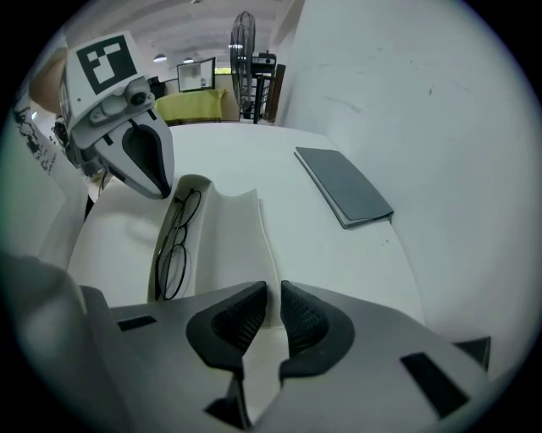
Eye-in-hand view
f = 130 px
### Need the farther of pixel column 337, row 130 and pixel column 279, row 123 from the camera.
pixel column 279, row 123

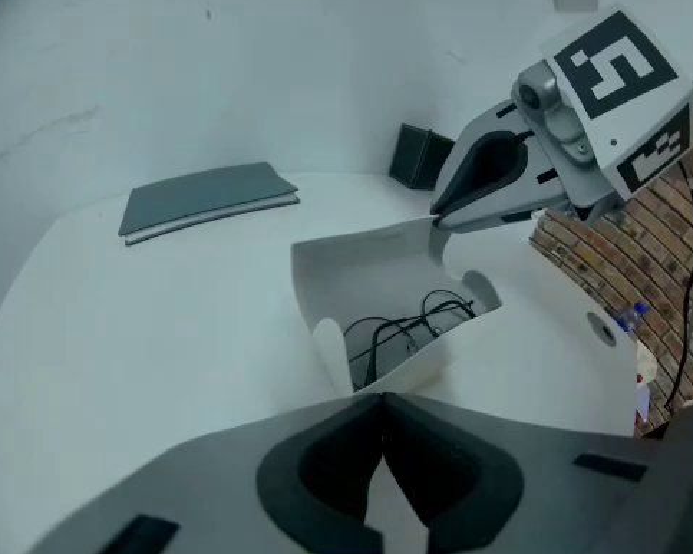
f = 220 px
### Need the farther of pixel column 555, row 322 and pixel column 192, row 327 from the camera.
pixel column 555, row 322

